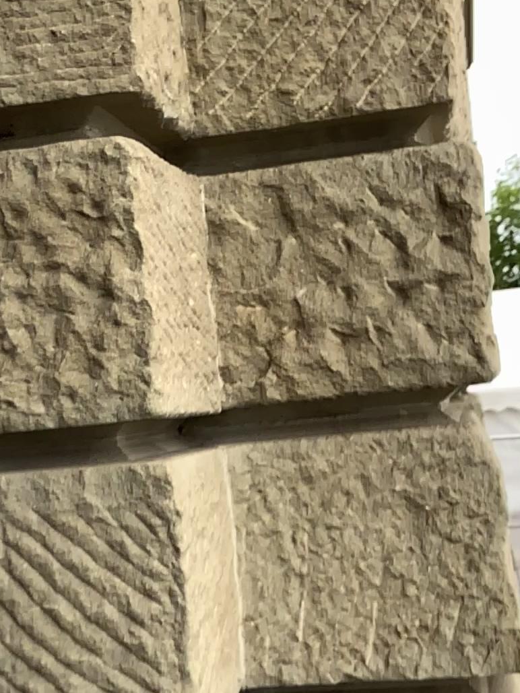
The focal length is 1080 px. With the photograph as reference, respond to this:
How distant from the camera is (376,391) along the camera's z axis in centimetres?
194

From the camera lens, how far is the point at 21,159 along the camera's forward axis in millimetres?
1698

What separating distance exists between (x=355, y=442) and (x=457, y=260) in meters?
0.37

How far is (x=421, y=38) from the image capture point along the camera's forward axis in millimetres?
1936

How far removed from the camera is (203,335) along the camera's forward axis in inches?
76.4

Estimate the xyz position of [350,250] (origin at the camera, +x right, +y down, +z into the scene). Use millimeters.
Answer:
(163, -173, 1945)

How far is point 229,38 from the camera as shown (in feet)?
6.57

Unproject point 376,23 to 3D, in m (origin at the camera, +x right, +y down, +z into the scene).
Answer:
(0.21, -0.58, 1.95)

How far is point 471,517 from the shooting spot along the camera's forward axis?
1903 millimetres

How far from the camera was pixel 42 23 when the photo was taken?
5.64ft

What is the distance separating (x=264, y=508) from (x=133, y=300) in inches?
20.7

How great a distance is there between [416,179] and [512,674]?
0.89 metres

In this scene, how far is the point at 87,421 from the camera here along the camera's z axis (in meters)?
1.68

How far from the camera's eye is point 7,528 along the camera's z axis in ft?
5.52

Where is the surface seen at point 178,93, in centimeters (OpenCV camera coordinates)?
(-14, -44, 189)

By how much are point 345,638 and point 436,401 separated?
0.46 m

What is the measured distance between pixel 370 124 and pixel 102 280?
0.65 metres
